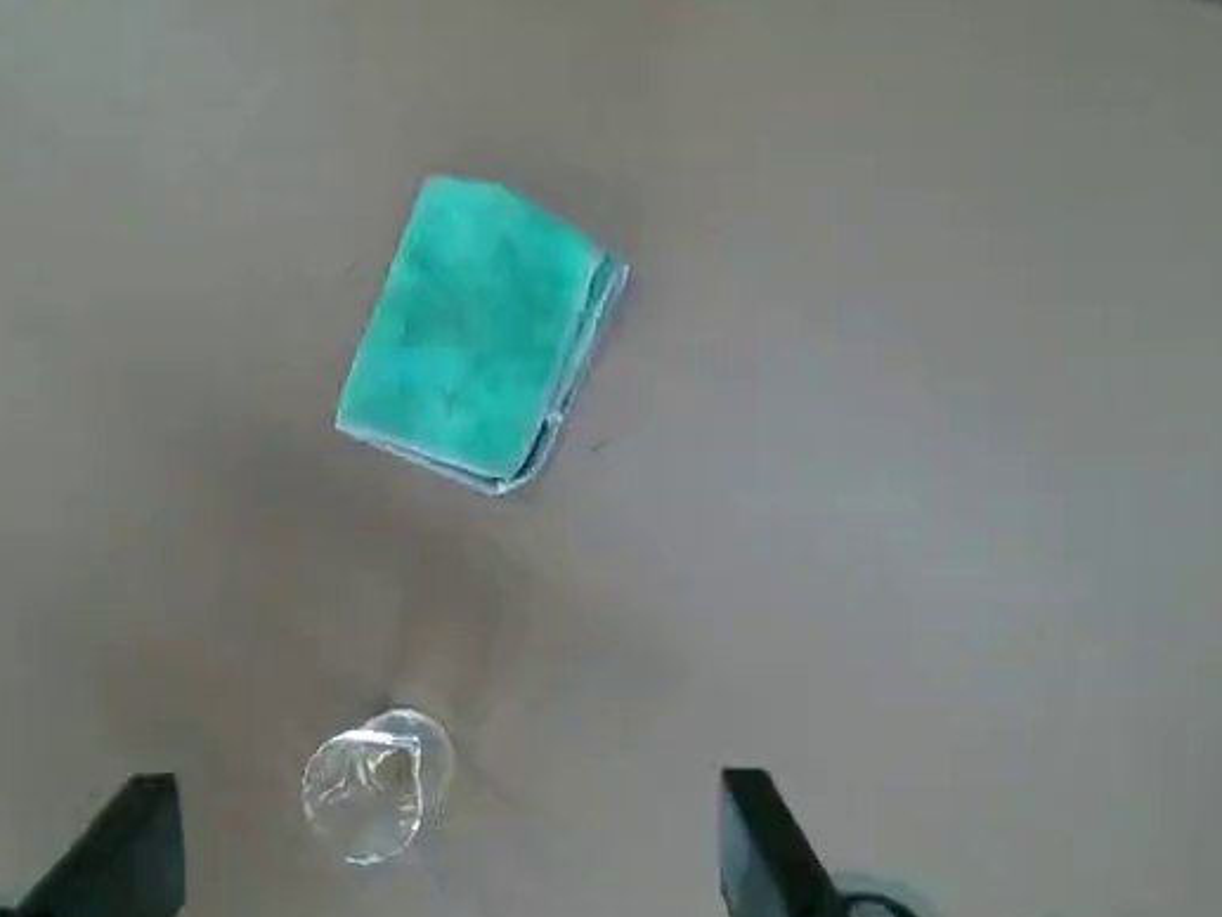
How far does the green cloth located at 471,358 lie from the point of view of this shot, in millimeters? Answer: about 480 millimeters
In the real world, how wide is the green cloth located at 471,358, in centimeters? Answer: about 11.3 centimeters
